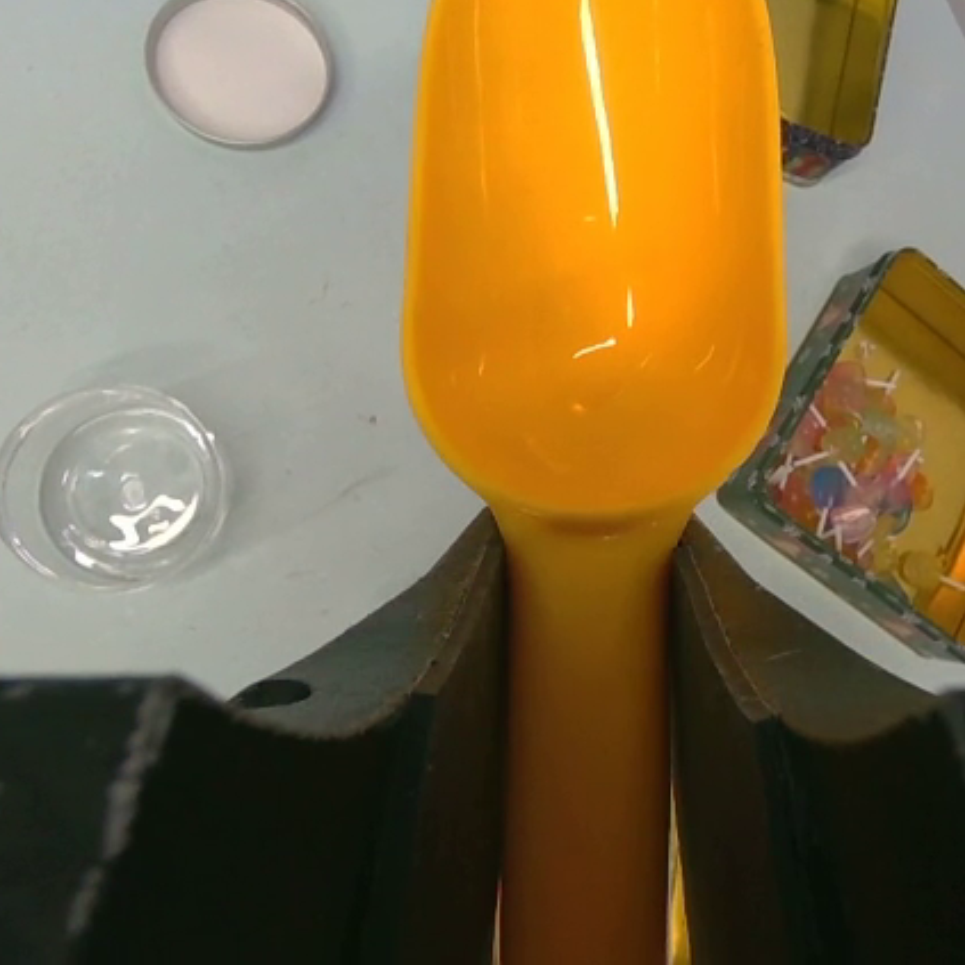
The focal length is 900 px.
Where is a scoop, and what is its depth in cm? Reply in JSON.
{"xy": [594, 290], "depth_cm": 12.4}
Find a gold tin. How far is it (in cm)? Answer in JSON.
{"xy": [922, 464], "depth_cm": 51.5}
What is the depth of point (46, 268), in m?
0.404
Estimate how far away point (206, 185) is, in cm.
43.0
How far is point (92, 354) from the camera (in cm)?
40.5
